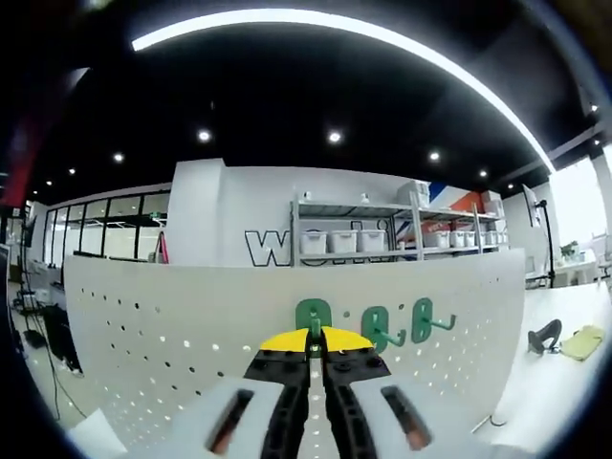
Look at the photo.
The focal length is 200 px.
Q: Need depth of point (x=433, y=248) from the camera. I need it in m. A rough figure will do.
A: 2.4 meters
Q: What depth does the camera see point (x=351, y=70) at (m)? A rough figure will do.
A: 1.5 meters
Q: how far away is point (x=300, y=196) from the camera in this shot
I need it in m. A rough figure will do.
A: 2.2 meters
Q: the green hook near (x=310, y=315) or point (x=402, y=229) nearer to camera
A: The green hook near (x=310, y=315)
Q: What's nearer the camera in this picture, point (x=291, y=177) or the white pegboard near (x=172, y=335)?
A: The white pegboard near (x=172, y=335)
Q: I want the one farther from the camera, point (x=435, y=278) or point (x=172, y=263).
A: Point (x=172, y=263)
